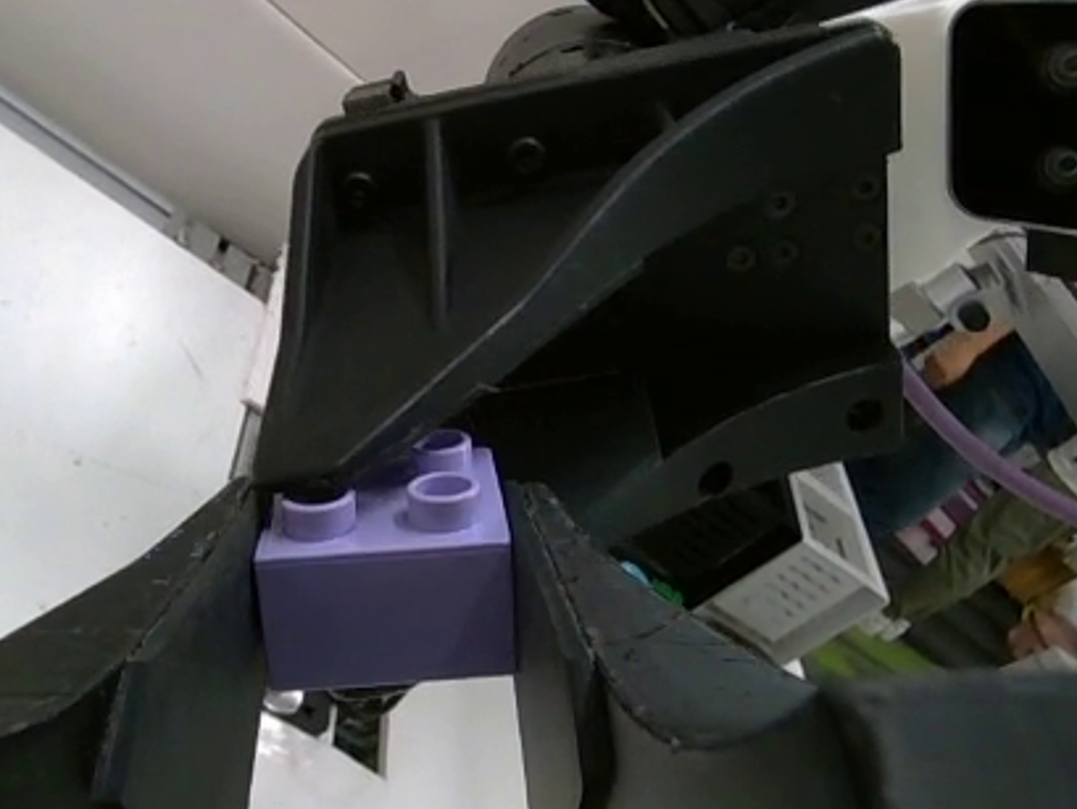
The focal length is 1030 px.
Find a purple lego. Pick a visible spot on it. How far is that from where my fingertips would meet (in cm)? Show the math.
Where the fingertips would meet: pixel (385, 501), depth ~ 14.9 cm
Purple lego: pixel (388, 562), depth ~ 12.5 cm
Ahead = object depth - fingertip depth = 12.5 - 14.9 = -2.4 cm
Right of the fingertips ~ 0.1 cm
Down from the fingertips ~ 0.5 cm
Distance = sqrt(ahead**2 + right**2 + down**2) = sqrt((-2.4)**2 + 0.1**2 + 0.5**2) = 2.5 cm
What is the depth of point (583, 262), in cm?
15.3
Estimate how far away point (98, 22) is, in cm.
69.9
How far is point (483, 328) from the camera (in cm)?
14.5
